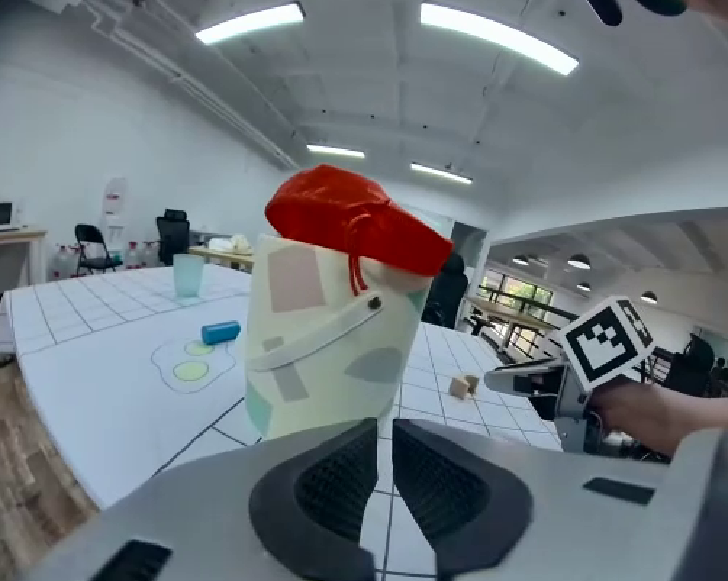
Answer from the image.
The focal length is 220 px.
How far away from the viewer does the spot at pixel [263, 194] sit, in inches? 196.5
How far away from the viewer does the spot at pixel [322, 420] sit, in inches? 6.3
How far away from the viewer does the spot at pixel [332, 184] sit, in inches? 5.1
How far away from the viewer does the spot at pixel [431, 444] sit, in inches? 2.8
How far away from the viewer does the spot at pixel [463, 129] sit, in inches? 137.1
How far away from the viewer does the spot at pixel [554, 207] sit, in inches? 105.5
